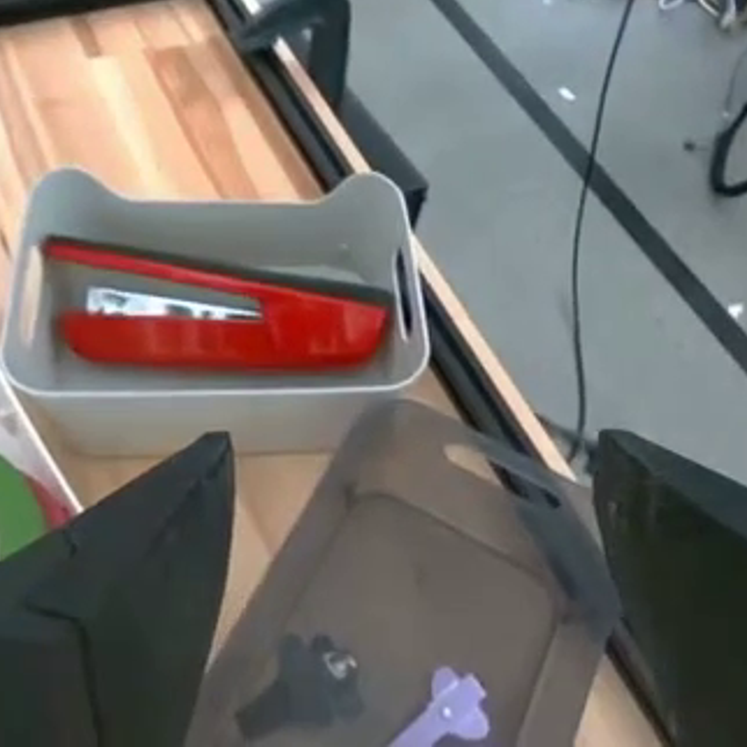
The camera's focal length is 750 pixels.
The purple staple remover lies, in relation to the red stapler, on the right side of it in the image.
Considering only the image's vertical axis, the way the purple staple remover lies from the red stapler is down.
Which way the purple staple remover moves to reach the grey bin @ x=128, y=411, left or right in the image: left.
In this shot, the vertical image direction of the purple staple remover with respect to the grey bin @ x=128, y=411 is down.
